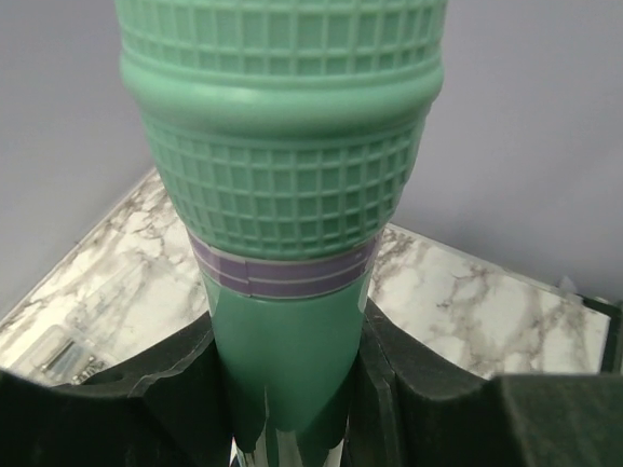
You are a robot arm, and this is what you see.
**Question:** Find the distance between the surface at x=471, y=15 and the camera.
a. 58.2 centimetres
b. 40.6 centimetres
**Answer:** b.

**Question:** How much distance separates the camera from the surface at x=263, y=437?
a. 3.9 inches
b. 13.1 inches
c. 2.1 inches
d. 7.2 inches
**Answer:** a.

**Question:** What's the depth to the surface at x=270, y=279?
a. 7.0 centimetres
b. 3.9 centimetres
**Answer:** a.

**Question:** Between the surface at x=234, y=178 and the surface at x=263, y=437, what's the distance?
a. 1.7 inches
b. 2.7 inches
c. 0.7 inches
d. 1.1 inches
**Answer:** b.

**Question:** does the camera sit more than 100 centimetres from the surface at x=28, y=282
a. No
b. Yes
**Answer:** a.

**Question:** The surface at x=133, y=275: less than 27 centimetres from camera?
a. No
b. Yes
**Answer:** a.

